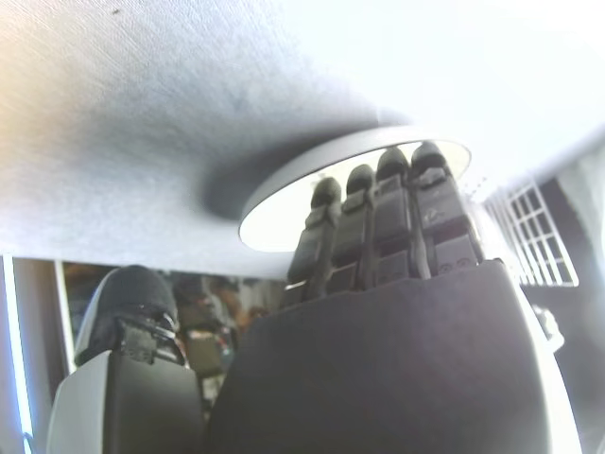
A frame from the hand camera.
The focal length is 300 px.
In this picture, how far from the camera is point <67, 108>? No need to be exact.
The camera is 11 cm from point <67, 108>.
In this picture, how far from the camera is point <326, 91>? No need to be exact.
The camera is 14 cm from point <326, 91>.
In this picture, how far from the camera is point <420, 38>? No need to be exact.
The camera is 12 cm from point <420, 38>.
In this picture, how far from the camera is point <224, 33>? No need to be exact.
The camera is 10 cm from point <224, 33>.
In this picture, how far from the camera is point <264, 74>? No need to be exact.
The camera is 12 cm from point <264, 74>.
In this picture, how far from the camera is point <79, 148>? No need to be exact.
The camera is 13 cm from point <79, 148>.
